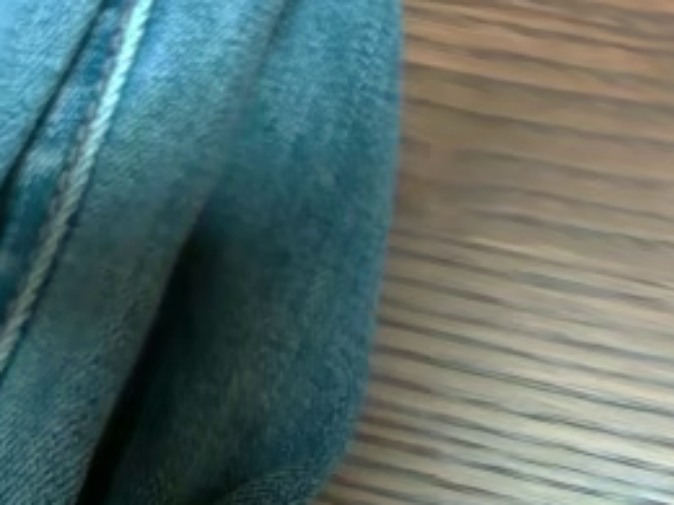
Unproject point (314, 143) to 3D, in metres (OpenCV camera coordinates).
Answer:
(-0.003, -0.016, 0.122)

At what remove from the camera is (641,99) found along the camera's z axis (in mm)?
126

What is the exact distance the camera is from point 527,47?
0.128m

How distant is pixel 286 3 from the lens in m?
0.127

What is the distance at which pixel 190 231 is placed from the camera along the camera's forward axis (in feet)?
0.392

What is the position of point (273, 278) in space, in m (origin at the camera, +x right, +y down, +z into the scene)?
(-0.009, 0.004, 0.117)

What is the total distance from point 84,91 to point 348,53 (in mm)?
39

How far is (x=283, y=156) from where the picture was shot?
12.2cm

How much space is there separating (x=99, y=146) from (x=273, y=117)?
0.083 ft

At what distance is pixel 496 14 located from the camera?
130 millimetres

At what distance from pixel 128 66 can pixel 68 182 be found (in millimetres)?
19

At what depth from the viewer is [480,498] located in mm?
113

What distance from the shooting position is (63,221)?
11.3 centimetres

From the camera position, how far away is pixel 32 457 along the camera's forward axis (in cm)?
10.6

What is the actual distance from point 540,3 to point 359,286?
0.169ft

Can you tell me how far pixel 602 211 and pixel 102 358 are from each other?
72mm

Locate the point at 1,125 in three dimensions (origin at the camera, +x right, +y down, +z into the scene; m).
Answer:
(-0.048, -0.018, 0.117)
